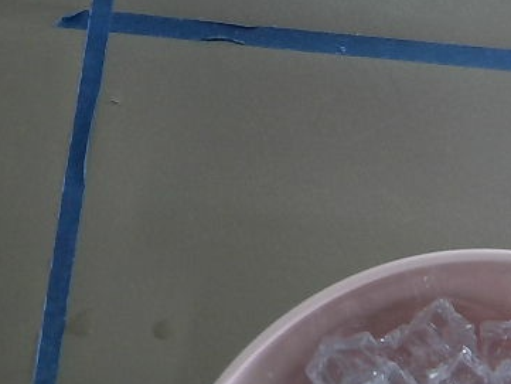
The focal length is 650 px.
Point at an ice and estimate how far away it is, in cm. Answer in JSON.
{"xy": [507, 339], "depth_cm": 25.4}
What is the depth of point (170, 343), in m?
0.291
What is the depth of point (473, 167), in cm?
30.2
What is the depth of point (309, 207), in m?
0.299
